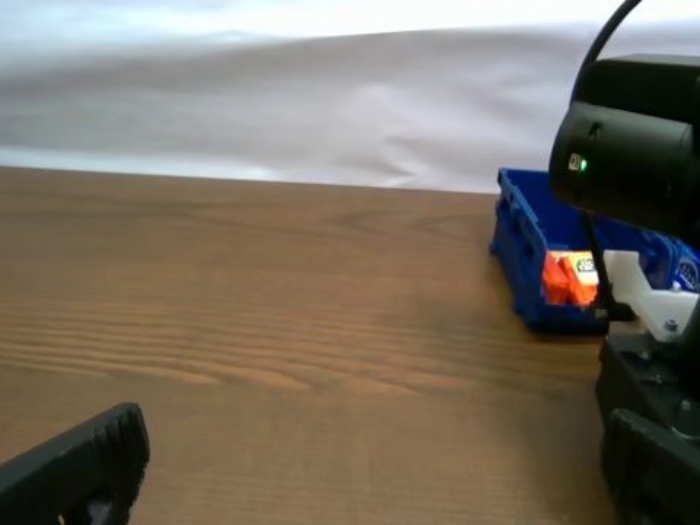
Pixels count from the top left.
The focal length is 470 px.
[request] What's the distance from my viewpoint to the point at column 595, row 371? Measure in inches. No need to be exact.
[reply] The depth is 14 in.
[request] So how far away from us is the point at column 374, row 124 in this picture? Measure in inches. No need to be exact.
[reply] Estimated at 23 in.
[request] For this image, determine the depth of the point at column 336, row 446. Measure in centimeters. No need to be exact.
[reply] Around 28 cm.
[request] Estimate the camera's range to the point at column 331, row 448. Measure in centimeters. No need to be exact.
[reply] I'd estimate 28 cm.
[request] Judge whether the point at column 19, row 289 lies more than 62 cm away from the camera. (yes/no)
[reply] no
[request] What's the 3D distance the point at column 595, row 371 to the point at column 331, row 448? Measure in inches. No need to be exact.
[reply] That's roughly 8 in.
